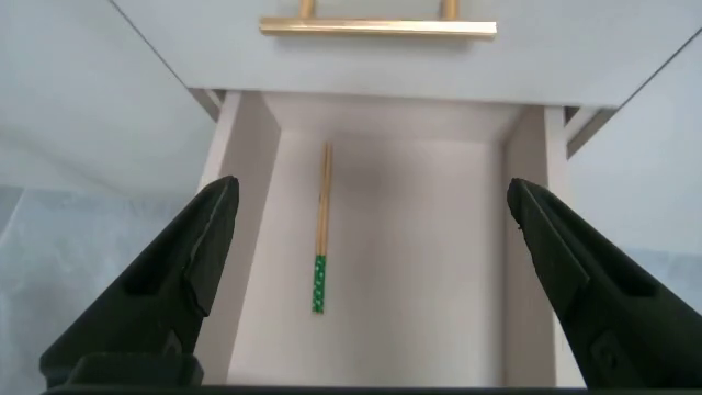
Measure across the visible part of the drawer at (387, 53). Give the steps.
Physical size ≈ 33.6 cm
Edge pixels: (158, 53), (672, 53)
Size in pixels = 672 - 158 = 514 px
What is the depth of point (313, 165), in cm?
48.2
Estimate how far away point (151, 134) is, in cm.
40.5
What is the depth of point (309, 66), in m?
0.261
